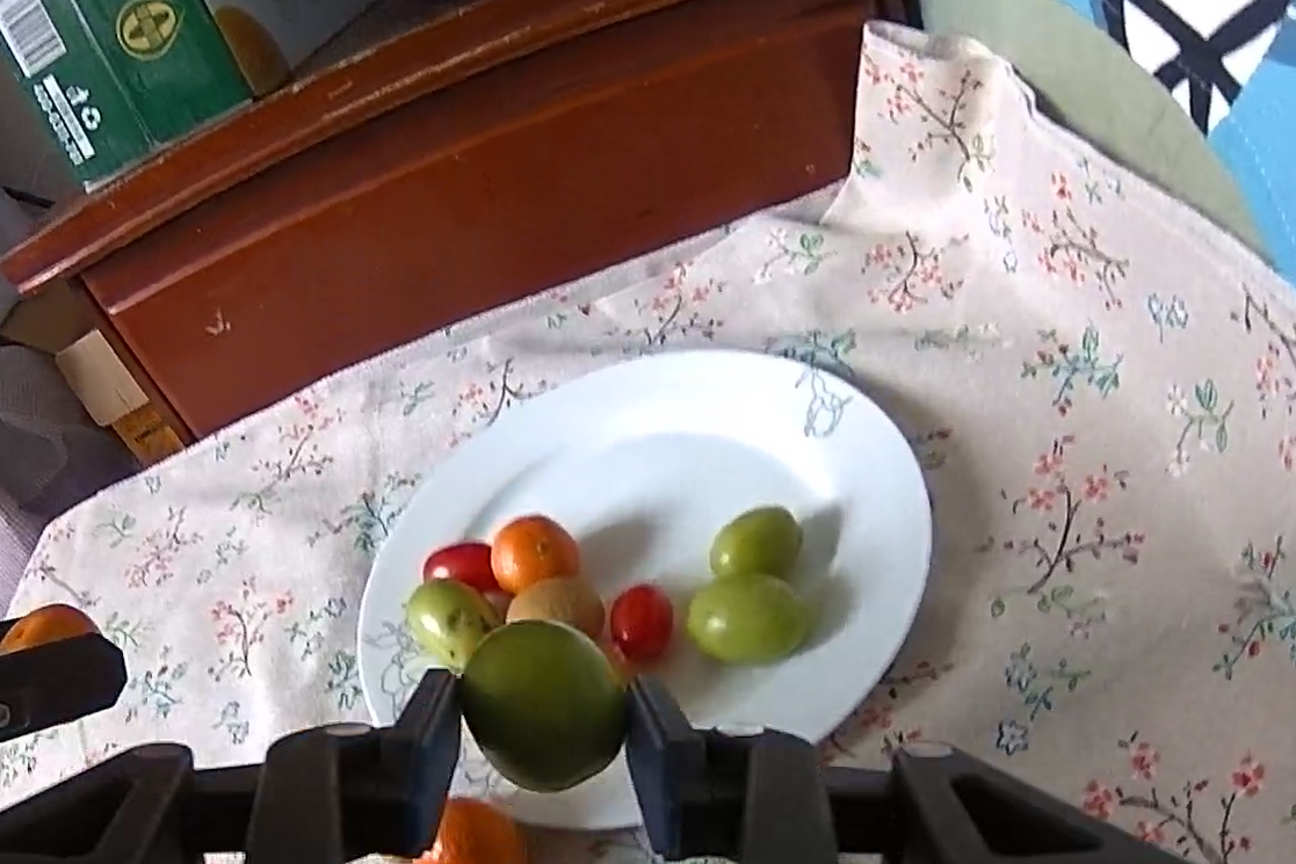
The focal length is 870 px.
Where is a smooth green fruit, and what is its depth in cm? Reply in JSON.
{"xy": [766, 538], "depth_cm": 26.2}
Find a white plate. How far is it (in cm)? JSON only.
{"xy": [643, 455], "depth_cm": 34.1}
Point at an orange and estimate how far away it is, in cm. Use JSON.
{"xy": [476, 863], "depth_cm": 21.6}
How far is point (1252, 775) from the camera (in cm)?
16.1
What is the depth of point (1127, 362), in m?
0.256
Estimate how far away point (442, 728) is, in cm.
12.0
